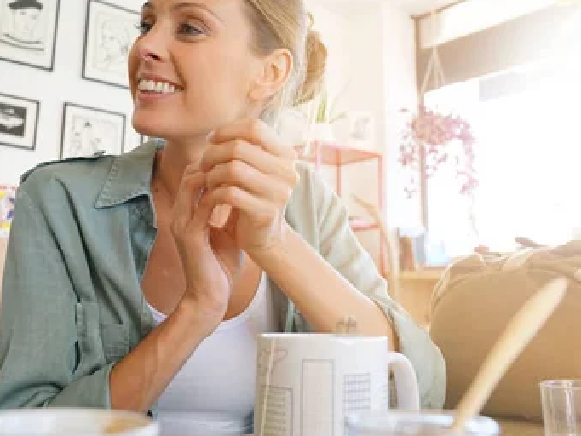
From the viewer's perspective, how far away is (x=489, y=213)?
391cm

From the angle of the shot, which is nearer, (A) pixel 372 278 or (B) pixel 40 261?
(B) pixel 40 261

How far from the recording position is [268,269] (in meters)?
0.92

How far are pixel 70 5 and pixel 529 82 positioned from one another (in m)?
2.44

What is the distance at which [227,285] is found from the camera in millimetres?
872

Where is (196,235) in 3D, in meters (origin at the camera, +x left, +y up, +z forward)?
(0.11, -0.02, 0.85)

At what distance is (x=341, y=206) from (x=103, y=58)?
2338 millimetres

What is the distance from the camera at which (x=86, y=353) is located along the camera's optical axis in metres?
0.92

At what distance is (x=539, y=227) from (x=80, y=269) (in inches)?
125

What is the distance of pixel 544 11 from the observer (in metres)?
3.66

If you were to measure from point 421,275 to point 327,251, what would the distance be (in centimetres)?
232

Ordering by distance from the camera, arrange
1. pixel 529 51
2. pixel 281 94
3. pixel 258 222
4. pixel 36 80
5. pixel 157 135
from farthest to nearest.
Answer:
pixel 529 51, pixel 36 80, pixel 281 94, pixel 157 135, pixel 258 222

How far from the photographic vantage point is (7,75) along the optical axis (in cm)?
290

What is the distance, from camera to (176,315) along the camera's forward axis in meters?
0.85

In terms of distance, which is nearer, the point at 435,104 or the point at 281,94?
the point at 281,94

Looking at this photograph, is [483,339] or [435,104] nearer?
[483,339]

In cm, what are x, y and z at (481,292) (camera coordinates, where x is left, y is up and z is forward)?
(-25, -10, 91)

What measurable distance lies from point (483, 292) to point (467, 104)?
3373mm

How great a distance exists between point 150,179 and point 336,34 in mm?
3394

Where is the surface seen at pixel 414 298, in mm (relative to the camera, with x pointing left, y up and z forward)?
(-651, -420, 3646)

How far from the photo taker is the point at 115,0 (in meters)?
3.30

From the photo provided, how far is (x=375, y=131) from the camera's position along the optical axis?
410 cm

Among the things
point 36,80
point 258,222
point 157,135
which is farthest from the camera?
point 36,80
